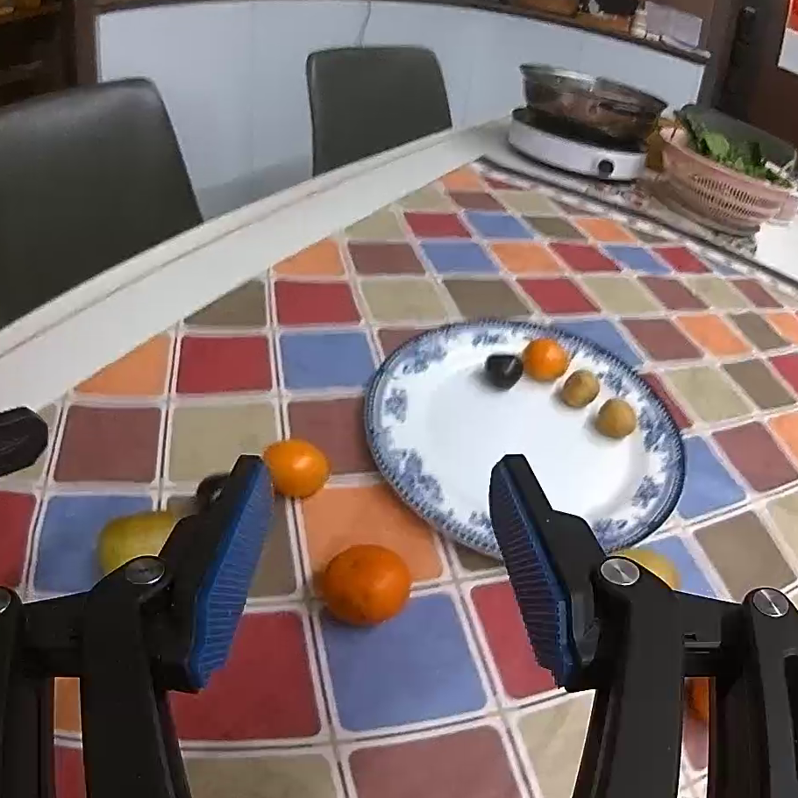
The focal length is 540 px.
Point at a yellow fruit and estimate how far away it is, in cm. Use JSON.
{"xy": [296, 464], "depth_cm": 28.1}
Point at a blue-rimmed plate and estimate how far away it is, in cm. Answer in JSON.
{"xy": [438, 424], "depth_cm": 34.5}
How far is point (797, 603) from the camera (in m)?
0.23
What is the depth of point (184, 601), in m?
0.07
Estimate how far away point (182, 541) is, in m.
0.09
